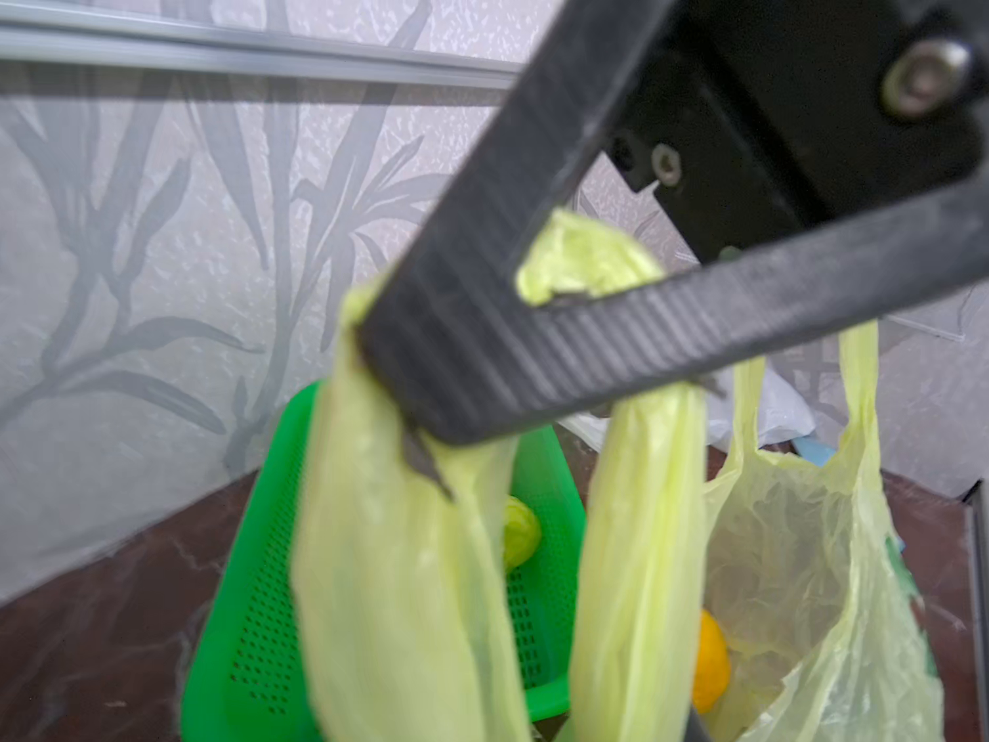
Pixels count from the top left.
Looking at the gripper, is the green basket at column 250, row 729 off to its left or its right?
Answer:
left
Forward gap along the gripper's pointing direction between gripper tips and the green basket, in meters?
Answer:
0.090
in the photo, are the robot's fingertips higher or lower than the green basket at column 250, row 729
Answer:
higher
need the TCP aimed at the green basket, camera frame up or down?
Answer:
down
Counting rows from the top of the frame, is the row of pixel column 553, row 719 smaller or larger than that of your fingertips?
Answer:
larger
